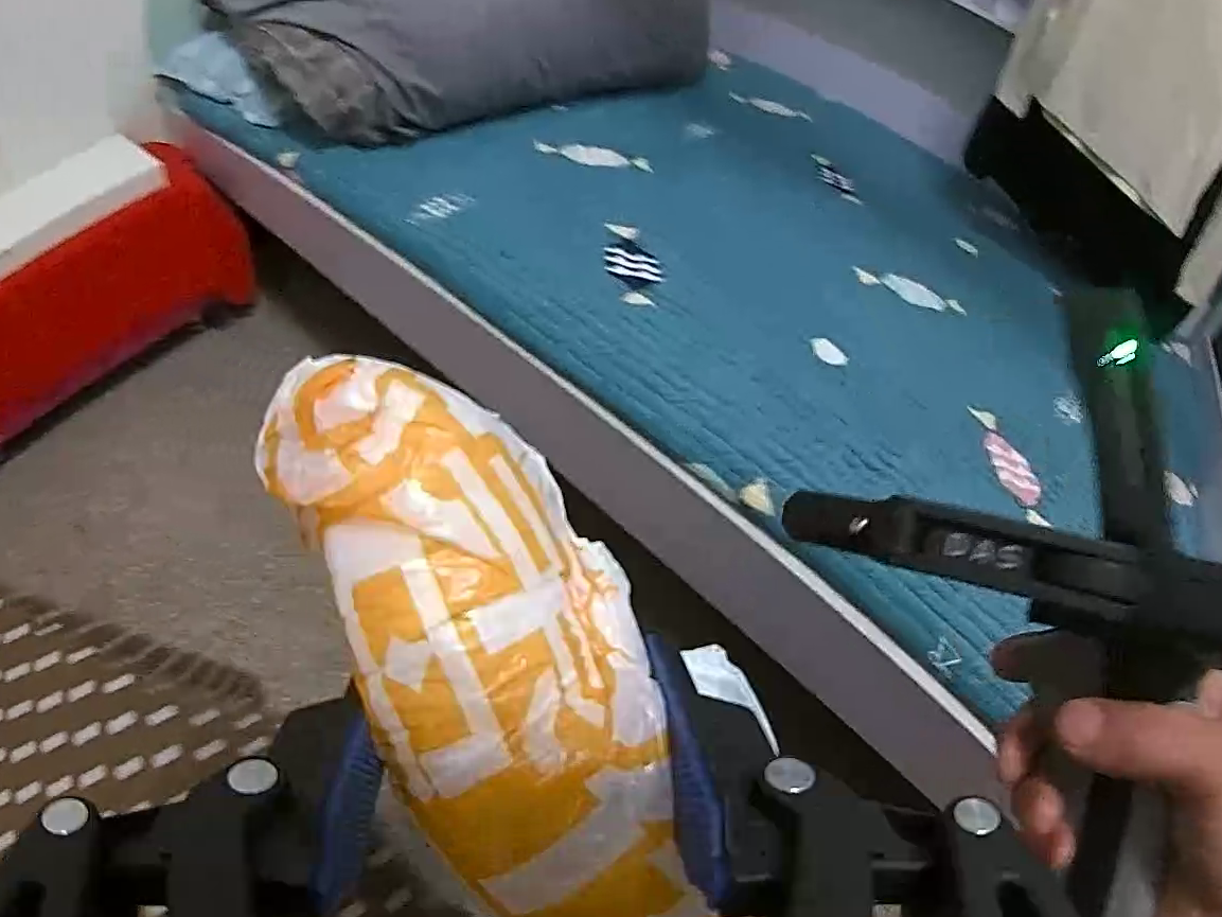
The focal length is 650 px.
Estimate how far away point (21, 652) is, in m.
0.144
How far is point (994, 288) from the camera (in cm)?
79.6
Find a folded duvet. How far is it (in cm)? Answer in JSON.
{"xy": [470, 13], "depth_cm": 79.2}
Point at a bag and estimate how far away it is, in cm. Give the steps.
Position in the image: (491, 659)
Endpoints: (365, 718), (632, 606)
Apparent size = √((632 − 365)² + (718 − 606)²) = 290 px
Actual size ≈ 4.5 cm
Depth = focal length × actual size ÷ apparent size = 650 × 4.5 ÷ 290 = 10.1 cm
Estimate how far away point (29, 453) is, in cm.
102.4
